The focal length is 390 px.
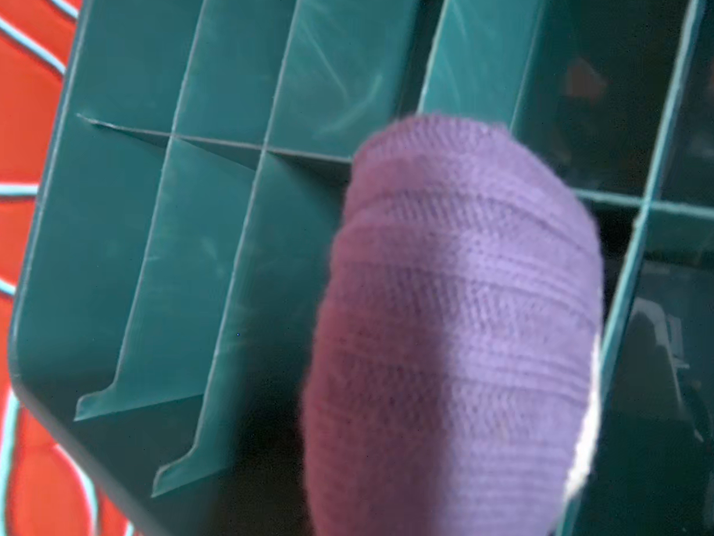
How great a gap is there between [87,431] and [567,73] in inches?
8.99

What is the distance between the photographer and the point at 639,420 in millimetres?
117

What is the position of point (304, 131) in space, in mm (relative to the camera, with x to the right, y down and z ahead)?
(-18, -47, 154)

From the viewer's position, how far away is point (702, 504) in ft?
0.339

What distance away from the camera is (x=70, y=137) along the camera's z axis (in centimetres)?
20.9

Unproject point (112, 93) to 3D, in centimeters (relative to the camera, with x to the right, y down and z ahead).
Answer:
(-11.3, -7.7, 21.6)

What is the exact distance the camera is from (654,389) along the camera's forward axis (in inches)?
4.53

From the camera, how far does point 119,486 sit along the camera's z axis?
5.64 inches

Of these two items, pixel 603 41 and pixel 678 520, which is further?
pixel 603 41

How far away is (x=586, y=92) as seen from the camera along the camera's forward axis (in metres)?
0.141

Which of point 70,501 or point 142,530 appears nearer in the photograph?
point 142,530

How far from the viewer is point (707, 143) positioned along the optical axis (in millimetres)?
114

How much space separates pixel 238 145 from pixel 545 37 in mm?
129

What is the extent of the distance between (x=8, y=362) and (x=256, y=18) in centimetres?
18.2

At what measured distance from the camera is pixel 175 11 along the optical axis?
0.742 ft

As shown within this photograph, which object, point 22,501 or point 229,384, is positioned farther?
point 22,501

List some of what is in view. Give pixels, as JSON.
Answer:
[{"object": "purple sock", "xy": [456, 338]}]
